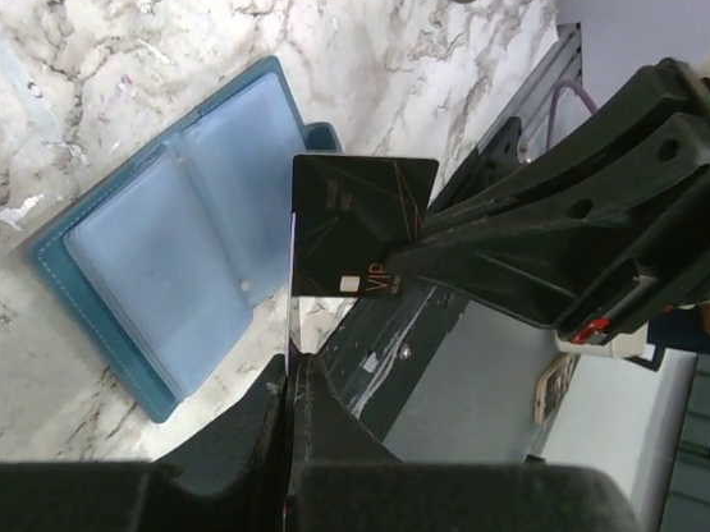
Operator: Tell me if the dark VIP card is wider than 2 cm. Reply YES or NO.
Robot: YES.
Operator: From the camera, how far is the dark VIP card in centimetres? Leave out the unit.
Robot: 22
